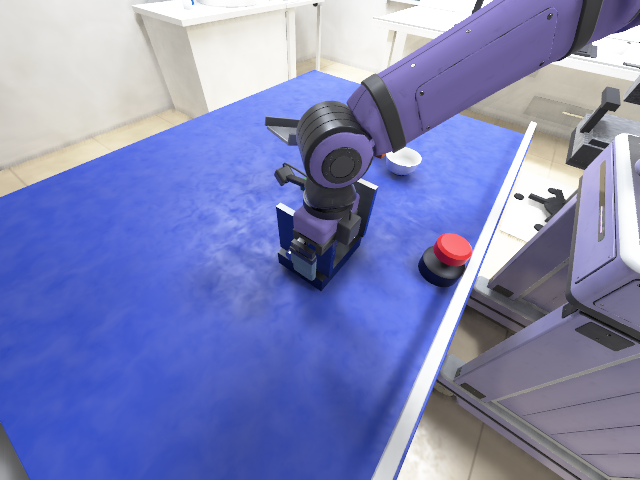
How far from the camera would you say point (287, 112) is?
1084mm

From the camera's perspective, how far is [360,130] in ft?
0.840

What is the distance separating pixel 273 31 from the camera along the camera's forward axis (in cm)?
253.5

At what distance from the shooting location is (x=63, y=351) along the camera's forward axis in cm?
45.4

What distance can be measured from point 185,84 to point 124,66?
0.498 meters

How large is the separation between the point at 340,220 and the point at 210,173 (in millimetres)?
598

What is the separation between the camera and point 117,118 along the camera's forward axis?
2.398 meters

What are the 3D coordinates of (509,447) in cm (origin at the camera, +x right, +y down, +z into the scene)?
(74.3, 81.4, 102.3)

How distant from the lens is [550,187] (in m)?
2.110

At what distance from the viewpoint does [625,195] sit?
1.776 ft

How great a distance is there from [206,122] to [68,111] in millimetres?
2036

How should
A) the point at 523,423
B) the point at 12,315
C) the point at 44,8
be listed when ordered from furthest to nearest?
the point at 44,8, the point at 523,423, the point at 12,315

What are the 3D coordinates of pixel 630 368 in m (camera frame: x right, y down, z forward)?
(0.665, 0.275, 0.559)

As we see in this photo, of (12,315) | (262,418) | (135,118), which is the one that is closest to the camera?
(262,418)

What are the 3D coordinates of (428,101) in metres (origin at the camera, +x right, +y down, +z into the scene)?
(0.103, -0.131, 0.247)

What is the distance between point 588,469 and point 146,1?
149.99 inches

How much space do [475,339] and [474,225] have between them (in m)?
0.873

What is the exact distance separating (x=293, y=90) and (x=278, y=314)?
1.118 metres

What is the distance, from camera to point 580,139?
1.508 meters

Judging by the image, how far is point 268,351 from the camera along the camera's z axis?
0.470m

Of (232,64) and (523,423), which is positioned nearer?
(523,423)

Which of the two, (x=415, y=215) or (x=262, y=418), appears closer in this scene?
(x=262, y=418)

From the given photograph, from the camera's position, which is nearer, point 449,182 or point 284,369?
point 284,369
